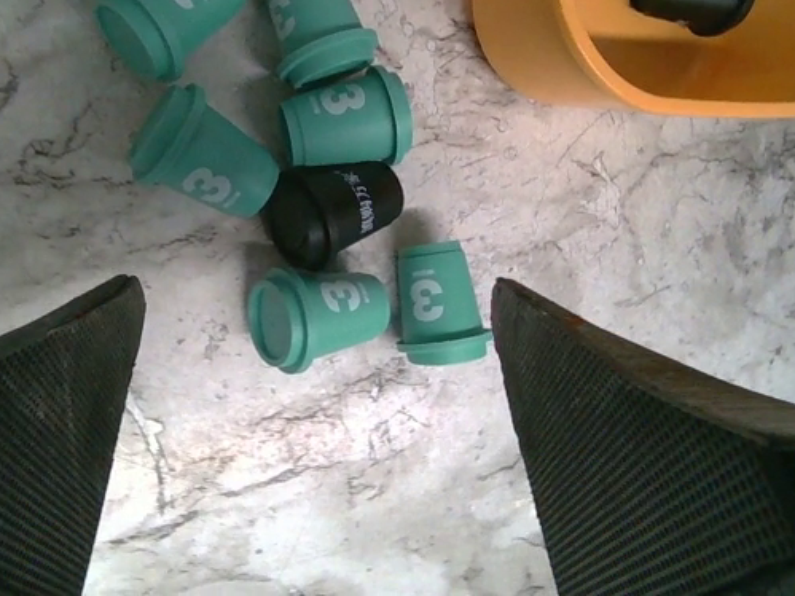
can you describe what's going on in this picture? several small green cup-shaped pods and a black one are lying on a marbled white and grey surface. an orange container with something black inside sits at the top right. two dark, ridged gripper fingers reach in from the left and right edges.
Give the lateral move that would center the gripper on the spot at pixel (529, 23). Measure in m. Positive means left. -0.078
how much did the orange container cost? there's no way to tell its price from the photo.
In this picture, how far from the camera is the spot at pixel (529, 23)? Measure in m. 0.214
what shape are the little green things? tapered cups with a wider rim
